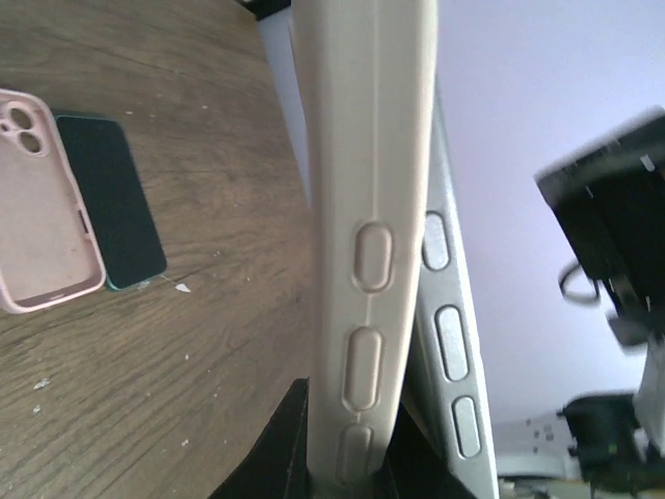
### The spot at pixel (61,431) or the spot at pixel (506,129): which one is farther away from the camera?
the spot at pixel (506,129)

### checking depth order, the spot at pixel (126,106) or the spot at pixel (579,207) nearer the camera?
the spot at pixel (579,207)

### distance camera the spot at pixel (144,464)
33.1 cm

